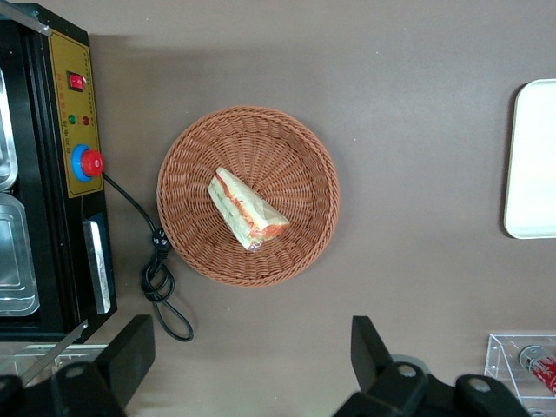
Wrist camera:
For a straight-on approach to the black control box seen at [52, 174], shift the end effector 0.30 metres left and 0.06 metres up.
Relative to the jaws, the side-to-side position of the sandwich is 0.03 metres left.
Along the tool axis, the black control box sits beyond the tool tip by 0.31 metres.
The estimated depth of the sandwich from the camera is 0.49 metres.
